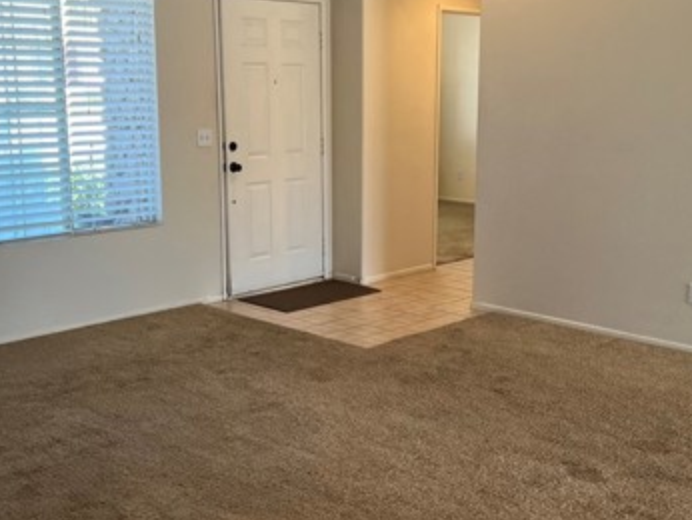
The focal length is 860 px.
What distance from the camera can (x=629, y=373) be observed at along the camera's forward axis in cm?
443

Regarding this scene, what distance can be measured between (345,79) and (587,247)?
2.31 meters

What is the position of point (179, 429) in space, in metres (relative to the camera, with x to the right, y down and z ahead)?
(-0.72, 0.73, 3.81)

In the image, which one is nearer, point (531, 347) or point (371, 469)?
point (371, 469)

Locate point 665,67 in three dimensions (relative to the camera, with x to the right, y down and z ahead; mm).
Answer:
(1755, -1061, 4617)

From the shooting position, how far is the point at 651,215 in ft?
15.7

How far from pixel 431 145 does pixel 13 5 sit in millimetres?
3268

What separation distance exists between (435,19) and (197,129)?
7.13ft

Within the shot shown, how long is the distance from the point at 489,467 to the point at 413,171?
147 inches

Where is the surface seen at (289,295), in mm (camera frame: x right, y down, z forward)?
(-403, 249, 6207)

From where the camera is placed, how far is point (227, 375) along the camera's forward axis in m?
4.49

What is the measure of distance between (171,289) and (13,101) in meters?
1.58

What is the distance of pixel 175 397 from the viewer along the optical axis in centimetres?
420

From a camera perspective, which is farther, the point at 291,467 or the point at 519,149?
the point at 519,149

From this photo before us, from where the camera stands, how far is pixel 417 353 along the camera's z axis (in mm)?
4821

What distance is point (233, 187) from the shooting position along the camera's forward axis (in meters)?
6.01

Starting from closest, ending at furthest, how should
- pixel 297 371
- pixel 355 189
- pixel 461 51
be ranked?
pixel 297 371 < pixel 355 189 < pixel 461 51

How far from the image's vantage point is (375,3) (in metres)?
6.19

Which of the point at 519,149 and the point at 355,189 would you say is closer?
the point at 519,149

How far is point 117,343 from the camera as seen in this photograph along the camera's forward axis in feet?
16.6

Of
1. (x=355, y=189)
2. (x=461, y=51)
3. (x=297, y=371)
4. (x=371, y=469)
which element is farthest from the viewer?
(x=461, y=51)

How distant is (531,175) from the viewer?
5.30 metres

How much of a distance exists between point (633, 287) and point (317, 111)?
8.96 feet
